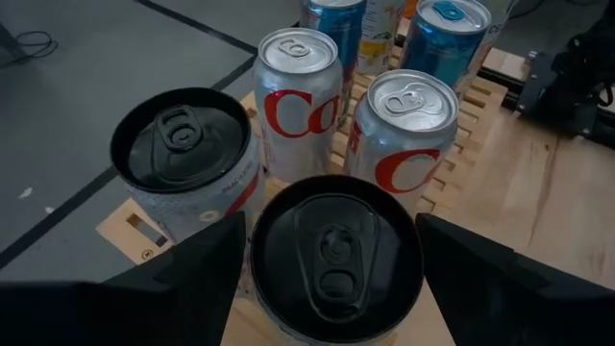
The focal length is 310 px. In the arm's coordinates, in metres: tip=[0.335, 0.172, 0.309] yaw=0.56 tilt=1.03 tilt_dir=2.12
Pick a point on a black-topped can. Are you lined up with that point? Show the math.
Black-topped can: at (334, 252)
Where the gripper would land if it went straight down: (338, 230)
Error right in the picture ≈ -0.003 m
Error up in the picture ≈ -0.012 m
Picture right, in the arm's axes = (cos(yaw), sin(yaw)) = (cos(0.56), sin(0.56)) = (0.847, 0.531)
Picture up, in the arm's axes = (-sin(yaw), cos(yaw)) = (-0.531, 0.847)
Move = error right · picture right + error up · picture up = -0.003 · (0.847, 0.531) + (-0.012) · (-0.531, 0.847) = (0.004, -0.012) m
Target = tip + move = (0.335, 0.172) + (0.004, -0.012) = (0.339, 0.160) m
Distance to move = √(0.004² + (-0.012)²) = 0.013 m
Lined up (within 0.02 m)? 0.013 < 0.02, so yes
